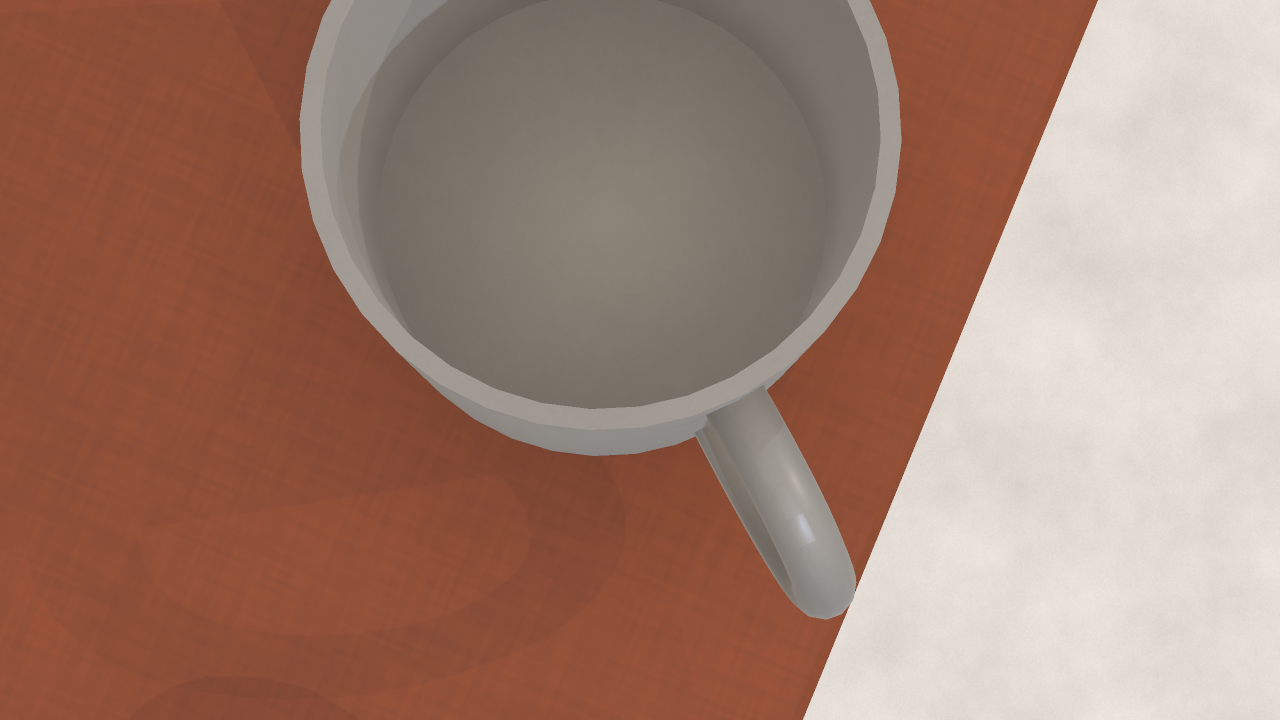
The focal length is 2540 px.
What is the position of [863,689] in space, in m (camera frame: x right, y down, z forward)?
(0.103, 0.152, 1.171)

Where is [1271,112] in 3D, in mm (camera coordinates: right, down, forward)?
(297, -116, 1194)

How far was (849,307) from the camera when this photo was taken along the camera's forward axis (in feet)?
1.509

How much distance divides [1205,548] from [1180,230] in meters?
0.149

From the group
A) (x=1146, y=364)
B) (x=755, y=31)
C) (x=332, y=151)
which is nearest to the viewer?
(x=332, y=151)

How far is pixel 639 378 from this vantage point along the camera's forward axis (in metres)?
0.454

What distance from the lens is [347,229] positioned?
0.385 m

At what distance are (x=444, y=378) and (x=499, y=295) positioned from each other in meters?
0.094

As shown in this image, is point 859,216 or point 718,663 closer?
point 859,216

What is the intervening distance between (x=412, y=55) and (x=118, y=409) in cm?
8.5

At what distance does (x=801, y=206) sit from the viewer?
457 mm

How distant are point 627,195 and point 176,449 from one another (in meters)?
0.093

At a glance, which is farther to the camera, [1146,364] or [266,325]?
[1146,364]

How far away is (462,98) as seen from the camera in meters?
0.458

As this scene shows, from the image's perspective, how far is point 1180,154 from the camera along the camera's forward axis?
119.2 cm

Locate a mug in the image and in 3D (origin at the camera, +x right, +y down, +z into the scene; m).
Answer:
[614, 221], at (-0.005, -0.025, 0.456)

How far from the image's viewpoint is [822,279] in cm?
43.5

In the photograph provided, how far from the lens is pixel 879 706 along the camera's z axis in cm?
117.0
